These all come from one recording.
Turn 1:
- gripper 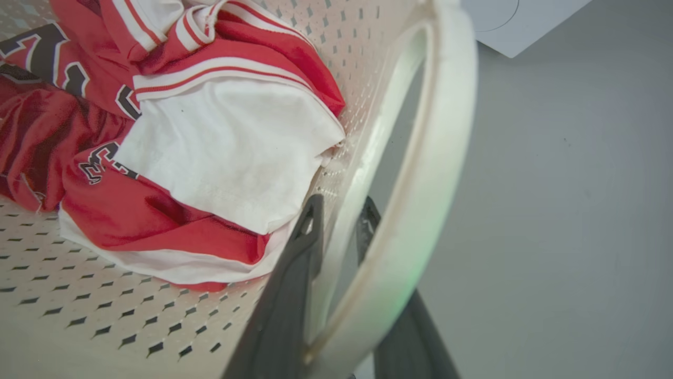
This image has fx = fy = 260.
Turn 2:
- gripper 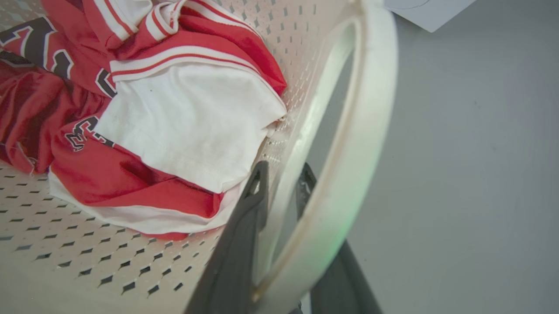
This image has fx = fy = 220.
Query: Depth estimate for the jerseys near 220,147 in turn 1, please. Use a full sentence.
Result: The estimated depth of the jerseys near 220,147 in turn 1 from the camera is 0.203 m.
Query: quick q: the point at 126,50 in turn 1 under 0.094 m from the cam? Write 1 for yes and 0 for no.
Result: 0
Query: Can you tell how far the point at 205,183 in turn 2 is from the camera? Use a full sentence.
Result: The distance between the camera and the point at 205,183 in turn 2 comes out to 0.212 m.
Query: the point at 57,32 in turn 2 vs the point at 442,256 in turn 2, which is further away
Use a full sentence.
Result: Between the point at 57,32 in turn 2 and the point at 442,256 in turn 2, the one lying at greater depth is the point at 442,256 in turn 2.
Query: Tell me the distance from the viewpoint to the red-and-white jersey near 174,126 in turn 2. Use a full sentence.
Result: Judging by eye, the red-and-white jersey near 174,126 in turn 2 is 0.201 m from the camera.
